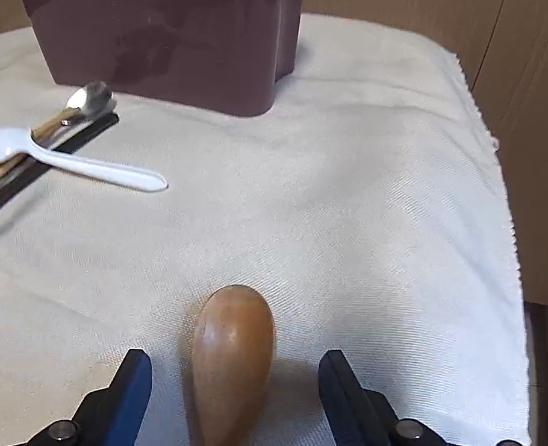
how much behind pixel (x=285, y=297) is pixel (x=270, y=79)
59 millimeters
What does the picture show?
The picture shows a gripper over a wooden utensil on a pale cloth, with other utensils and a dark container nearby.
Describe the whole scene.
A pale cloth covers a surface, with a dark purplish-brown container at the back and a few utensils, including a white one, on the left. In the foreground, a smooth brown wooden utensil lies between two black gripper fingers.
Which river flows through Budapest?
The Danube flows through Budapest.
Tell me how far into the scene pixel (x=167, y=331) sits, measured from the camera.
133 millimeters
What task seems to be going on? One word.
Grasping
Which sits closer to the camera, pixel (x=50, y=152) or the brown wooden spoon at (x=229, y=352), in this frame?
the brown wooden spoon at (x=229, y=352)
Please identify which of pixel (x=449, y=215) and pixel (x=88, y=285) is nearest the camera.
pixel (x=88, y=285)
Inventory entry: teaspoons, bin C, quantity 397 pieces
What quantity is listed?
397 pieces
